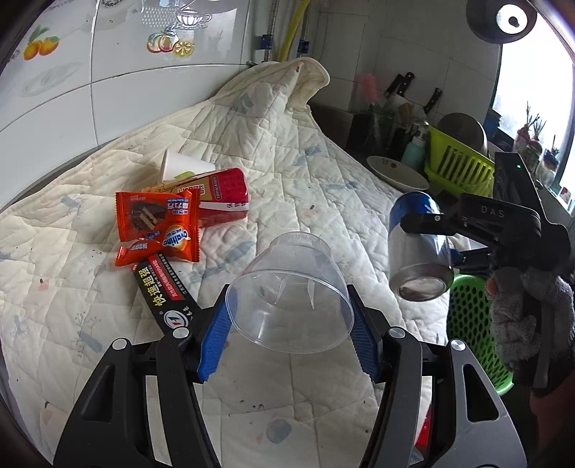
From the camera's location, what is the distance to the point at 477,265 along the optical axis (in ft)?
0.579

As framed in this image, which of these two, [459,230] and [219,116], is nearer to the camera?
[459,230]

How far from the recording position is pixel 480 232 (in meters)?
0.134

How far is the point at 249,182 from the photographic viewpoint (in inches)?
15.66

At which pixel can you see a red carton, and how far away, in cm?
(219, 198), 25.9 cm

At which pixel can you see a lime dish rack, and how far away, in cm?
[463, 162], 42.5 cm

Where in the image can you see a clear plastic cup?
(291, 292)

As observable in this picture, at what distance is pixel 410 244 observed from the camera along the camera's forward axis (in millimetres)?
171

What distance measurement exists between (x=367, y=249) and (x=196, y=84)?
42.8cm

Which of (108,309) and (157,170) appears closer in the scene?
(108,309)

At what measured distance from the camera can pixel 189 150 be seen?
1.137 feet

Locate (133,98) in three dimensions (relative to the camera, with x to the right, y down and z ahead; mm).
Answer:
(-254, -218, 244)

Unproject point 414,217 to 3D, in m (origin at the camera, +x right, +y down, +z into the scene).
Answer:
(0.110, -0.013, 0.173)

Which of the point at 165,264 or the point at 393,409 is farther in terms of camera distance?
the point at 165,264

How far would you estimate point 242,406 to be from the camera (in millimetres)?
138

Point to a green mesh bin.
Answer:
(474, 331)

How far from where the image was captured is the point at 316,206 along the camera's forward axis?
367 mm

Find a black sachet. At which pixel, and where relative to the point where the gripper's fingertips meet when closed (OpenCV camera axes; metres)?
(165, 292), offset (-0.120, 0.023, 0.056)

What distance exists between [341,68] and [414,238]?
0.645 meters

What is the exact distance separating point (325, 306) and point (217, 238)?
0.616ft

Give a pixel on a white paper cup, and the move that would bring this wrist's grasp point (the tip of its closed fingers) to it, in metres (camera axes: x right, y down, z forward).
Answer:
(179, 167), offset (-0.155, -0.127, 0.146)

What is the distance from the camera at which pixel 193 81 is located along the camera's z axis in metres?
0.323

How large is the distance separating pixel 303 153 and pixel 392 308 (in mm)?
364
